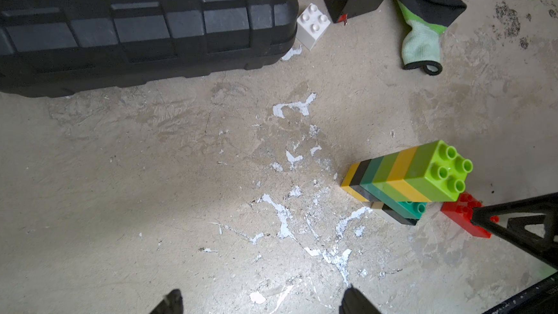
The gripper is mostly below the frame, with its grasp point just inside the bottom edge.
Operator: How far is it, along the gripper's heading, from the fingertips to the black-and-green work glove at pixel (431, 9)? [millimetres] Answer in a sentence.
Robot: In the gripper's forward direction, the gap from the tips to the black-and-green work glove at pixel (431, 9) measures 294 millimetres.
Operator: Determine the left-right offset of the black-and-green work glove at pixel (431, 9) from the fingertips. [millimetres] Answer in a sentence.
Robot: Seen from the wrist camera, the black-and-green work glove at pixel (431, 9) is offset from the fingertips by 221 millimetres right.
